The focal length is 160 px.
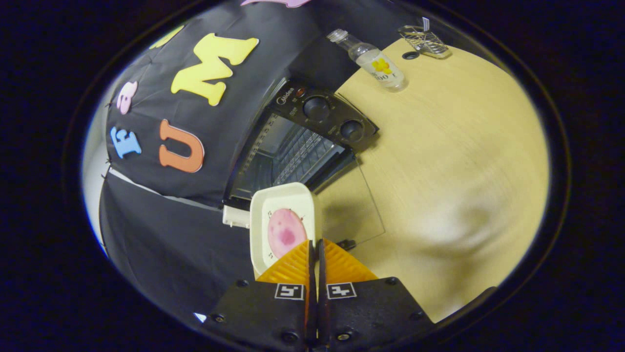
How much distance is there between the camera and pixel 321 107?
0.188m

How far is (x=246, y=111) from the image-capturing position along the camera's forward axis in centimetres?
51.7

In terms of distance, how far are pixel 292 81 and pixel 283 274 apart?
0.225 meters

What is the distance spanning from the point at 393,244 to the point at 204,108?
75.6 centimetres

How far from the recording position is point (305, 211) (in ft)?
0.546

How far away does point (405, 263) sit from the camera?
6.30 inches

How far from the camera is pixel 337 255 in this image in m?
0.107

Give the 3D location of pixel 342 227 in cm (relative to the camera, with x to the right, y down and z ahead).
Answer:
(5.5, 10.3, 28.2)

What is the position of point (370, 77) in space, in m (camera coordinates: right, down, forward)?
(0.163, -0.334, 0.334)

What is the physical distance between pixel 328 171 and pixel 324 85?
40.7cm

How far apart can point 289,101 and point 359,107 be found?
0.229m

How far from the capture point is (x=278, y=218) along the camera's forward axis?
0.189 m

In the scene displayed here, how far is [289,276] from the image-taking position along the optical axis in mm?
81

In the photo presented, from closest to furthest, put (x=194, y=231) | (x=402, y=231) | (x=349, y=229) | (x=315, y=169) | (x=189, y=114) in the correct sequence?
1. (x=402, y=231)
2. (x=349, y=229)
3. (x=315, y=169)
4. (x=189, y=114)
5. (x=194, y=231)

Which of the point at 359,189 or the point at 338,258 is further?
the point at 359,189

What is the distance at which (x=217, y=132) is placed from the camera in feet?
1.830

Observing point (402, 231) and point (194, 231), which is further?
point (194, 231)
